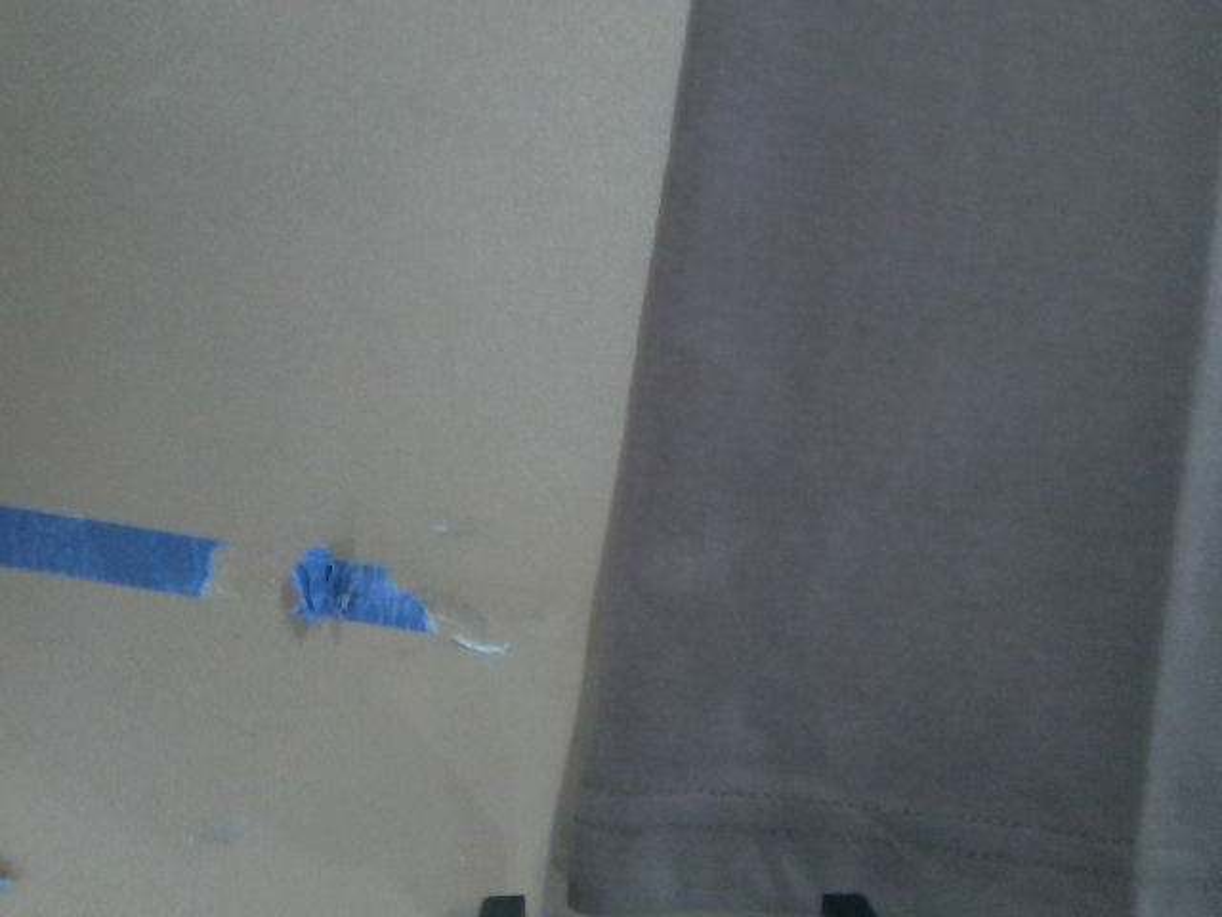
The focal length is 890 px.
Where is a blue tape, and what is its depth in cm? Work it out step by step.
Position in the image: (69, 545)
Endpoints: (102, 582), (111, 523)
Apparent span = √((111 - 102)² + (582 - 523)²) = 60 px
Physical span ≈ 1.0 cm
Depth = focal length × physical span / apparent span = 890 × 1.0 / 60 = 14.8 cm
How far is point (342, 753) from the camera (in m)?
0.155
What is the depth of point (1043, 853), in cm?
16.6
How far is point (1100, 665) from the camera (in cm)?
16.8
